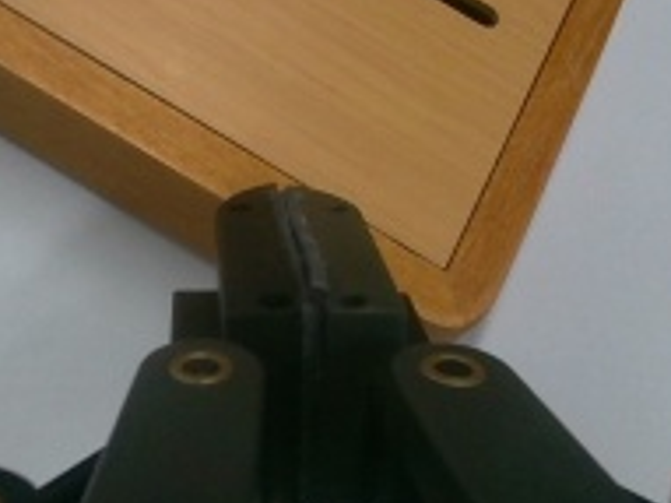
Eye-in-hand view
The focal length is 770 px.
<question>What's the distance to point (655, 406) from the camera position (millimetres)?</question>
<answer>144 mm</answer>
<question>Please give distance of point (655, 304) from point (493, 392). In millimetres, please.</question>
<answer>93 mm</answer>
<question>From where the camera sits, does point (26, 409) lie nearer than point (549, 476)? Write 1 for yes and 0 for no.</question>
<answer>0</answer>
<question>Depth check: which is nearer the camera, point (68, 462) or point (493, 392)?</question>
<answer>Point (493, 392)</answer>
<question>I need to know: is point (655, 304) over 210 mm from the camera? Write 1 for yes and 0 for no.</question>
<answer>0</answer>
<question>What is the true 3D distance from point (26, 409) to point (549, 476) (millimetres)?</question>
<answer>75 mm</answer>
